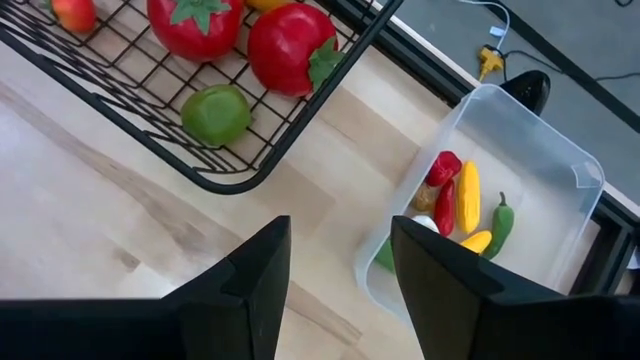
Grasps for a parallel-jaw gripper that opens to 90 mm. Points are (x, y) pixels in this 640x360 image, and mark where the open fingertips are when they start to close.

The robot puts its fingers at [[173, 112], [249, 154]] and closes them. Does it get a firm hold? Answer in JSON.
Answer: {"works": true}

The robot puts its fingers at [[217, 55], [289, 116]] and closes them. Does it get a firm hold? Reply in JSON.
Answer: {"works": false, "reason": "misses"}

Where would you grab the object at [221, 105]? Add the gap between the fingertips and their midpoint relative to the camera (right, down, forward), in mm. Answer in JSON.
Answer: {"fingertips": [[178, 92], [258, 156]], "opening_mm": 82, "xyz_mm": [-80, -43, 262]}

